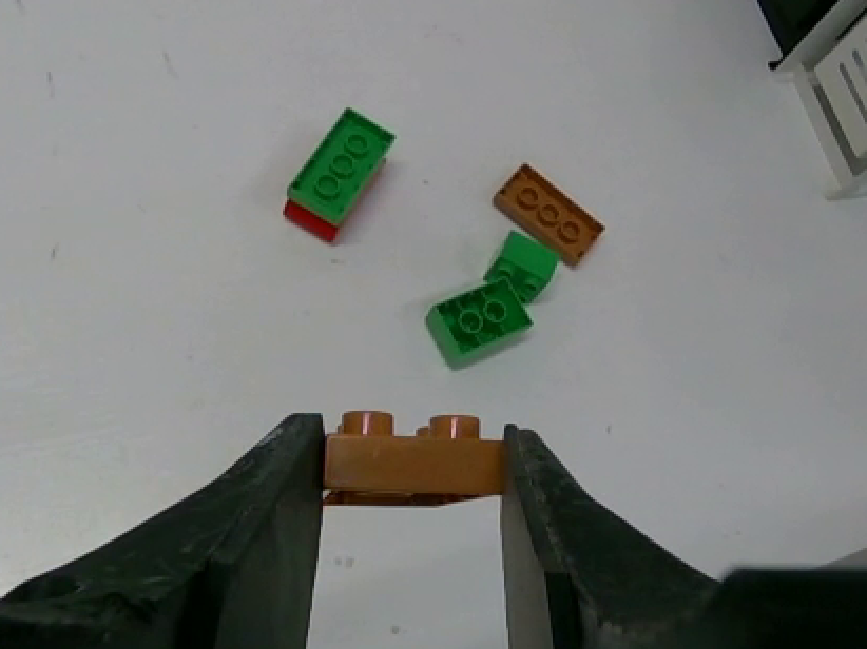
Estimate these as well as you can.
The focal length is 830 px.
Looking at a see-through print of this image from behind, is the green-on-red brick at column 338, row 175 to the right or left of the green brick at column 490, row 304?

Right

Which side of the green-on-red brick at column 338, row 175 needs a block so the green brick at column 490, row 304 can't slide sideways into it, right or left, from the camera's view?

Right

